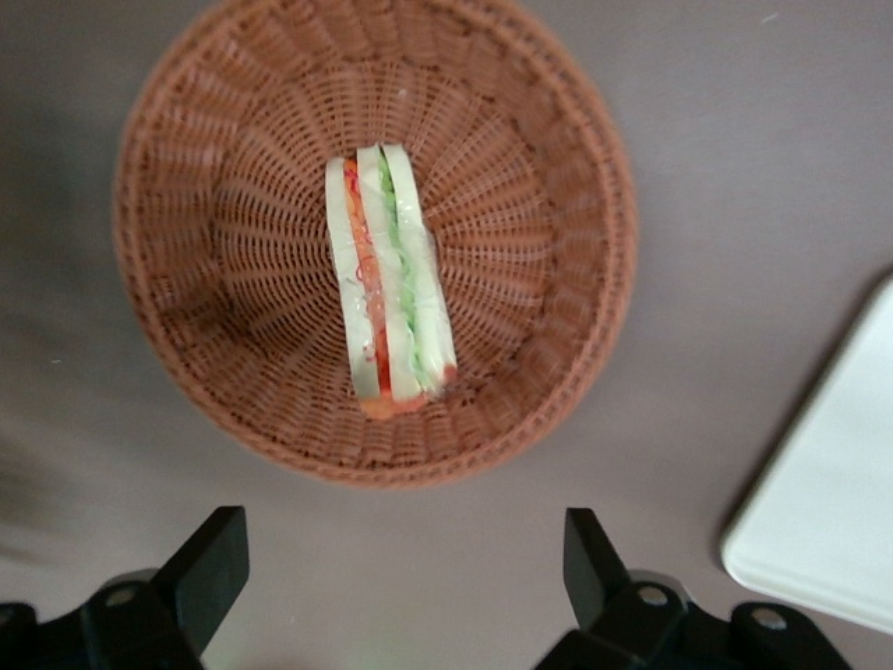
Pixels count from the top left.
Say the move that gets the fingers lined up with the sandwich at (398, 331). (Unit: m) Leave out the unit. Use signs: + is right and up.
Answer: (-0.013, 0.040)
sideways move needed to align with the round reddish-brown basket at (274, 87)? (Unit: m) Leave out the unit. Count right as positive.
Answer: -0.091
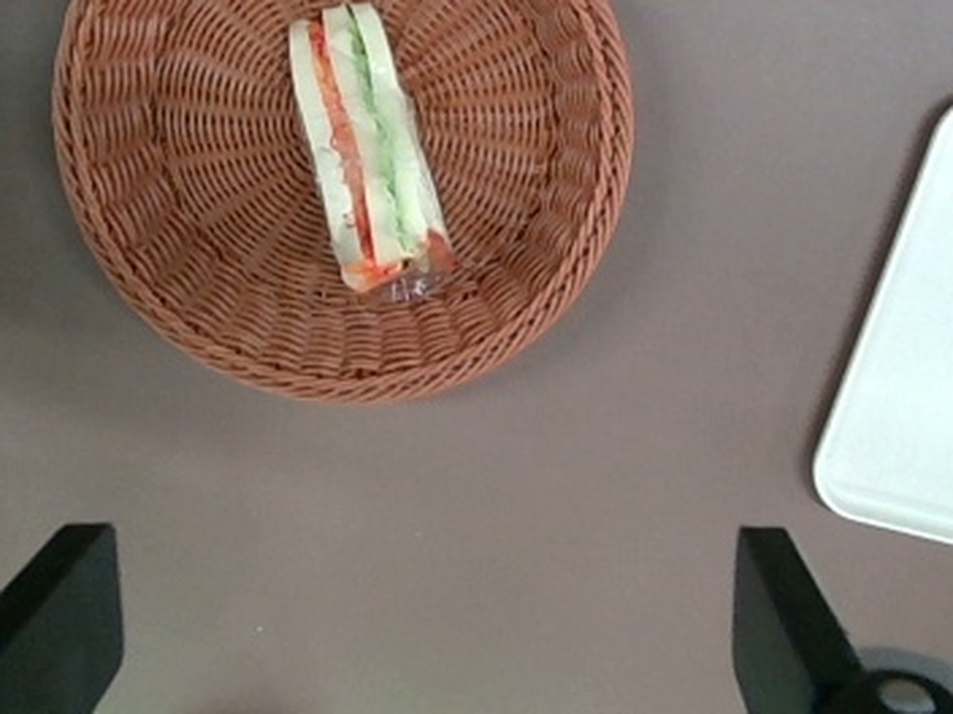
Say the move that gets the fingers lined up with the sandwich at (372, 166). (Unit: m) Leave out the unit. Count right and up as positive.
Answer: (-0.052, 0.016)
